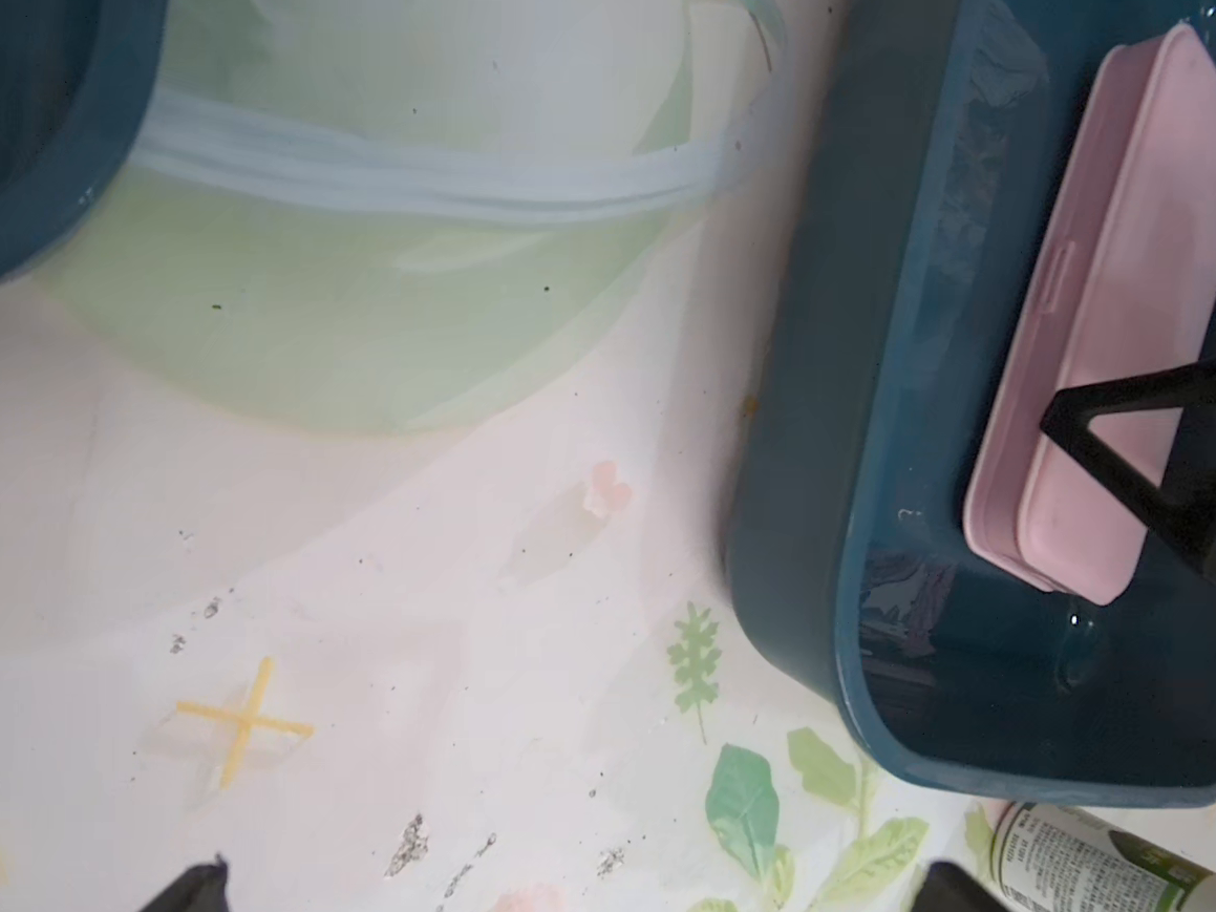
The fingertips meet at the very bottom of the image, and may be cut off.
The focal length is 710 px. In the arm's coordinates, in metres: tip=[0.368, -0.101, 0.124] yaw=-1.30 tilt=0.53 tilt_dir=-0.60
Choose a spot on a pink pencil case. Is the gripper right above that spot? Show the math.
Pink pencil case: pixel (1151, 197)
Going straight down, the gripper lands at: (415, 649)
Gap right in the picture ≈ 0.276 m
Gap up in the picture ≈ 0.134 m
Picture right, in the arm's axes = (cos(yaw), sin(yaw)) = (cos(-1.30), sin(-1.30)) = (0.267, -0.964)
Picture up, in the arm's axes = (-sin(yaw), cos(yaw)) = (0.964, 0.267)
Move = gap right × picture right + gap up × picture up = 0.276 × (0.267, -0.964) + 0.134 × (0.964, 0.267) = (0.203, -0.230) m
Goal = tip + move = (0.368, -0.101) + (0.203, -0.230) = (0.571, -0.331) m
Distance to move = √(0.203² + (-0.230)²) = 0.307 m
Lined up (within 0.02 m)? 0.307 ≥ 0.02, so no
